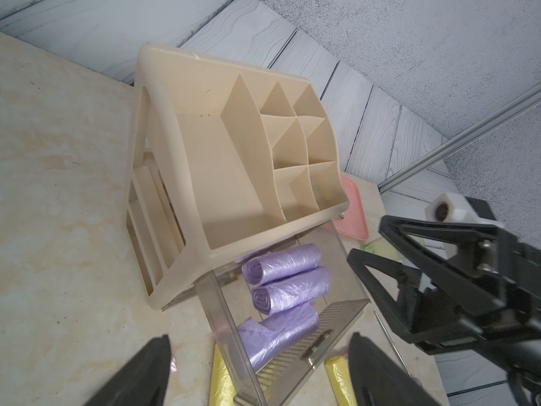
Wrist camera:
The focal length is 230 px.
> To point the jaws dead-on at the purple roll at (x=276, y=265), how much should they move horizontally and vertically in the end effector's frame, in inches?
0.9 in to the right / 2.5 in down
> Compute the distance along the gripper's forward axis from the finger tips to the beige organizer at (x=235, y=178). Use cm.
roughly 16.3 cm
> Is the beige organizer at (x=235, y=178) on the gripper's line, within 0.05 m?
yes
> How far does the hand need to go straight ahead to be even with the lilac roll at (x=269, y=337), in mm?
roughly 87 mm
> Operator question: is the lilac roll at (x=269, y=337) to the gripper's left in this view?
no
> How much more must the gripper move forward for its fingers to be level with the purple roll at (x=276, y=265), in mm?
roughly 127 mm
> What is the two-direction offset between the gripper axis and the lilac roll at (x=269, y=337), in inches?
0.6 in to the right / 4.5 in down
